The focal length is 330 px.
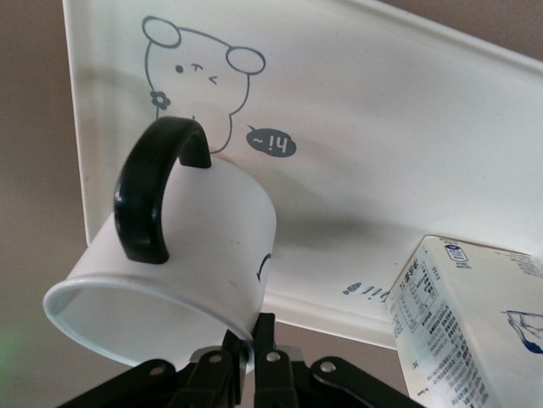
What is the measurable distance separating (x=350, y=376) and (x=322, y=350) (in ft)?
0.692

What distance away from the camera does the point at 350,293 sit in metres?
0.249

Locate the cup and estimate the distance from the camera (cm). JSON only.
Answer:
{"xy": [204, 246], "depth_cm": 13.3}

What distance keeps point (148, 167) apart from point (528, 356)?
0.576 feet

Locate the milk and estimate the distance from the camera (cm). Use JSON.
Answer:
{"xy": [475, 332], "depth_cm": 15.4}

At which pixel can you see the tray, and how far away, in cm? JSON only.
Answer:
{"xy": [382, 119], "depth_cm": 16.7}

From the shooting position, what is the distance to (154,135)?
0.109 meters

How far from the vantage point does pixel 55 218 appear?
23.3 cm

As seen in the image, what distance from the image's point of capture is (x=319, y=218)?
0.208 meters

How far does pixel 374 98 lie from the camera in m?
0.161

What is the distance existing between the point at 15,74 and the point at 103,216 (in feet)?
0.304

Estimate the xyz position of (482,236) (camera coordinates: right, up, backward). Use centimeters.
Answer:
(13.0, -1.8, -20.4)

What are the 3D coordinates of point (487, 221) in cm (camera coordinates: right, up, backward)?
(12.8, -0.8, -19.6)

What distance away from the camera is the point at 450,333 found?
0.552 ft

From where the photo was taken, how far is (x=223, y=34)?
151 millimetres

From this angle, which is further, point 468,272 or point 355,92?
point 468,272

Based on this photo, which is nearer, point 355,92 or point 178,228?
point 178,228

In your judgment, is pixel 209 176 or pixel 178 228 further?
pixel 209 176

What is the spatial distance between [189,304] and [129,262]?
26 mm

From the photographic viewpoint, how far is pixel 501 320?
159 mm
